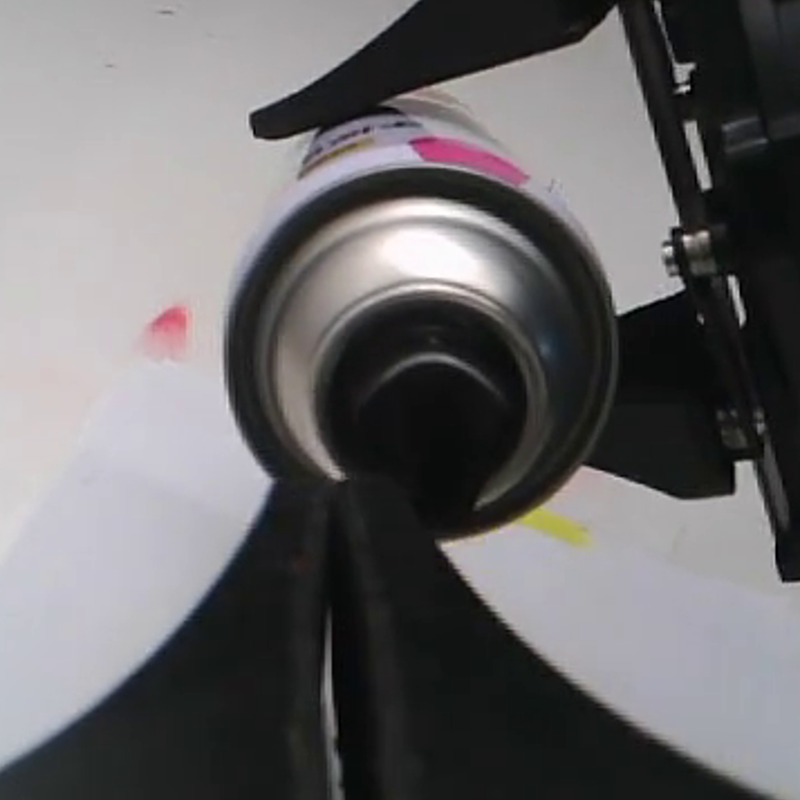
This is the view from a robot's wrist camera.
Which one's nearer to the gripper jaws — the paper located at (128, 559) or the spray can located at (552, 296)?
The spray can.

